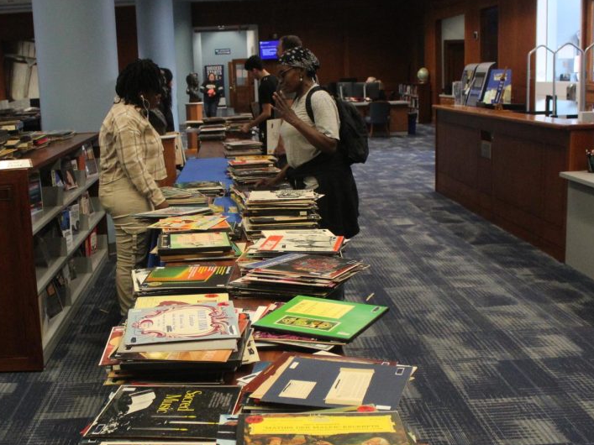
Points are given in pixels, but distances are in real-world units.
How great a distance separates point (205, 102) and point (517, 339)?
9462 millimetres

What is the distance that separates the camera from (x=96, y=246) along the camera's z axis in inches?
266

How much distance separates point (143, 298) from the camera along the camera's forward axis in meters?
2.31

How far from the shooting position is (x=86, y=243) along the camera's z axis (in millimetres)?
6119

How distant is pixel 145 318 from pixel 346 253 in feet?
16.1

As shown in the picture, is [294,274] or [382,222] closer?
[294,274]

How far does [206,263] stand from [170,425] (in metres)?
1.22

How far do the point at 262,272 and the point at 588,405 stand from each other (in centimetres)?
200

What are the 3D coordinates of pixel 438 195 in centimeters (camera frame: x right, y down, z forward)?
(173, -33, 1016)

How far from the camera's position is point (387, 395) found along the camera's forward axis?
1.70 metres

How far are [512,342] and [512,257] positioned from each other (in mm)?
2244

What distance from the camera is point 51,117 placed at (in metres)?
6.90

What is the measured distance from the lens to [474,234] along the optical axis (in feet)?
25.4

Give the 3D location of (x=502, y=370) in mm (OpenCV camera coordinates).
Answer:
(1049, 761, 4207)

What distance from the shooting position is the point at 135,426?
5.21 ft

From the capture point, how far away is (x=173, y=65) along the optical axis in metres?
14.3

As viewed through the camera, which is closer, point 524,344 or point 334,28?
point 524,344

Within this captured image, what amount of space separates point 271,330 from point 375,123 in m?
16.6

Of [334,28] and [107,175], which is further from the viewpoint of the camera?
[334,28]

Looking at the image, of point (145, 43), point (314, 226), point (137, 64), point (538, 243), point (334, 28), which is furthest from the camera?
point (334, 28)

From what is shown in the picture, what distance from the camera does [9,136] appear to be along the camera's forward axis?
15.6 ft

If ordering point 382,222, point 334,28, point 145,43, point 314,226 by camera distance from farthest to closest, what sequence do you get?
1. point 334,28
2. point 145,43
3. point 382,222
4. point 314,226

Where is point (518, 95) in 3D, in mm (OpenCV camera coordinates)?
(3998, -2294, 15198)
